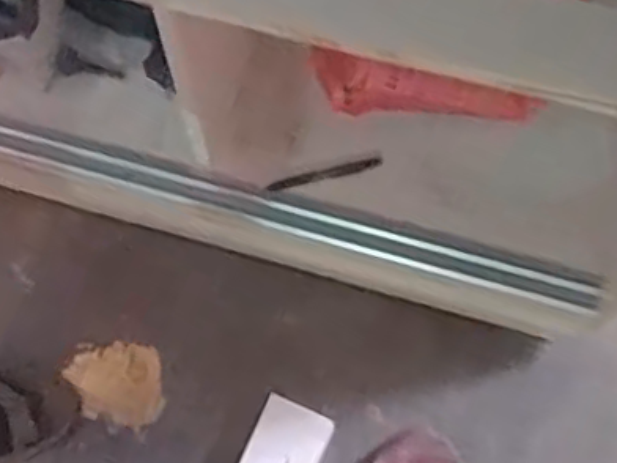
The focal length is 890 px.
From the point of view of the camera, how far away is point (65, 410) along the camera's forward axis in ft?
3.48

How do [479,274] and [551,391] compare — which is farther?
[551,391]

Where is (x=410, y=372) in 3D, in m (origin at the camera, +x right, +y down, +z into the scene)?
(0.121, 0.169, 1.083)

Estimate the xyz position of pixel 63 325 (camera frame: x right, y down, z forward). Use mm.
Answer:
(-308, 118, 1106)

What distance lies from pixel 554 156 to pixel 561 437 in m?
0.34

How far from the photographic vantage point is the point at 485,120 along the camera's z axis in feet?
3.39

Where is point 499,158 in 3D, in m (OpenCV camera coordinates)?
(0.220, -0.085, 1.042)

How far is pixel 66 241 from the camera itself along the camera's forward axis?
3.759 feet

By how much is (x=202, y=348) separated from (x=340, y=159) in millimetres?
290

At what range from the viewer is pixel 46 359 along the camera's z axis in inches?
42.78

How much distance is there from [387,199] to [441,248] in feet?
0.30

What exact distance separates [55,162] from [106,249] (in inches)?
5.86

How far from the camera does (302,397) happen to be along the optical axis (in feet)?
3.54

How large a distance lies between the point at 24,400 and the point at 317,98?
1.653 ft

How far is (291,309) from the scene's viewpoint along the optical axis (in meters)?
1.12

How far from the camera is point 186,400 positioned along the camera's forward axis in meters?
1.08

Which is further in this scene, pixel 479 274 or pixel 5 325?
pixel 5 325

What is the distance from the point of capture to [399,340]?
3.594 feet

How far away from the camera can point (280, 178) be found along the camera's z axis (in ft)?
3.52

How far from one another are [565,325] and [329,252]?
28.0cm
